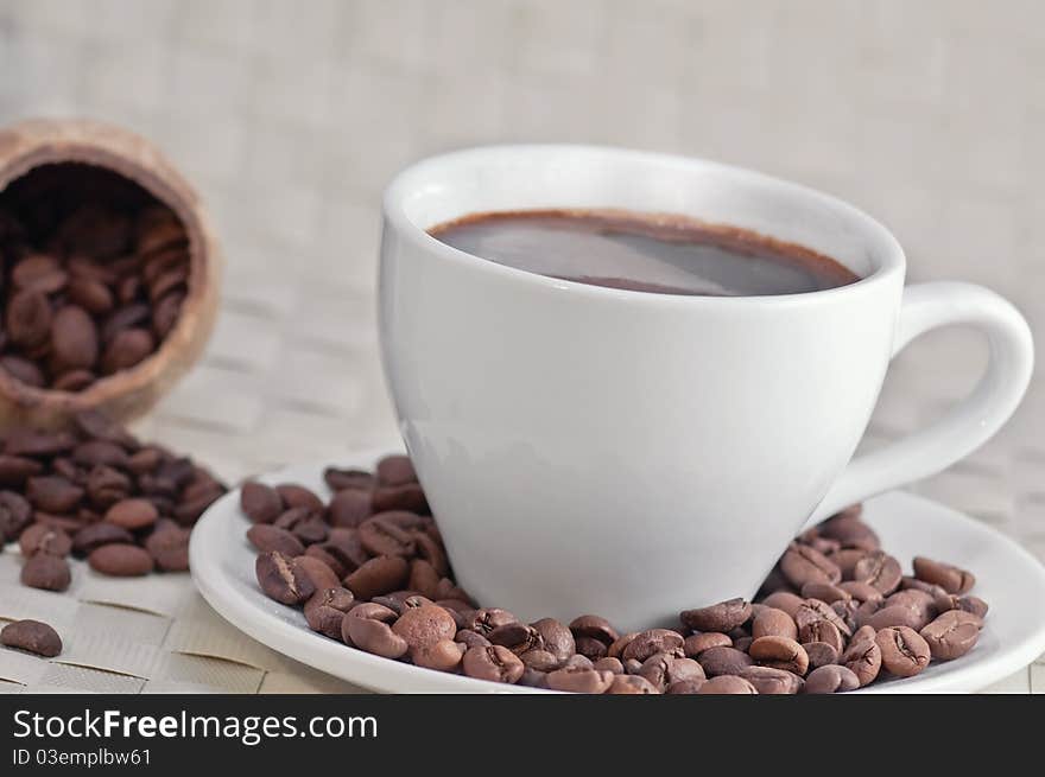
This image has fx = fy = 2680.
Tell me the width of the cup handle in the real world. Use centimetres. Answer in JSON.
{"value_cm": 2.1}
Would a 4 centimeters slot accommodate the white coffee cup located at [651, 387] widthwise? Answer in JSON.
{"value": false}
What's the spatial distance between the white coffee cup located at [651, 387] and the roasted coffee bean located at [580, 680] in centimetres? Answer in JSON.
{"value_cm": 4.4}
I need the length of the cup handle. Use centimetres. Answer in JSON.
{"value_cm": 5.0}
Figure out the length of the black coffee in cup located at [643, 252]. Use centimetres. Answer in JSON.
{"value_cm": 6.9}
